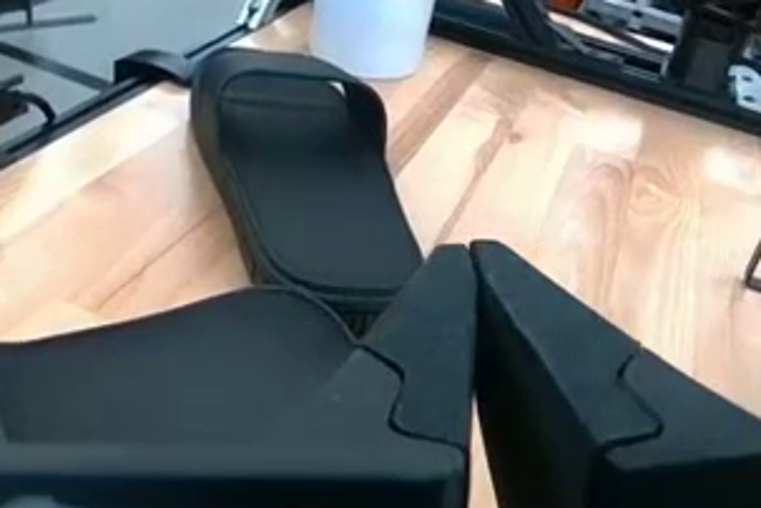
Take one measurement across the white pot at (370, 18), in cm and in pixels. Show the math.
True size ≈ 8.9 cm
Opposite edges: (316, 6), (429, 30)
Size in the image = sqrt((429 - 316)^2 + (30 - 6)^2) = 116 px
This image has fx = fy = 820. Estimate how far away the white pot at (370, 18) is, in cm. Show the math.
Distance from the camera = focal length * true size / size in the image = 820 * 8.9 / 116 = 62.9 cm
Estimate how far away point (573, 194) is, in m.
0.528
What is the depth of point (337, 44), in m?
0.626
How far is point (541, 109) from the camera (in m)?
0.634
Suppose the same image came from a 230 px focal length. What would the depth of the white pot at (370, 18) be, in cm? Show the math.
Distance from the camera = focal length * true size / size in the image = 230 * 8.9 / 116 = 17.6 cm
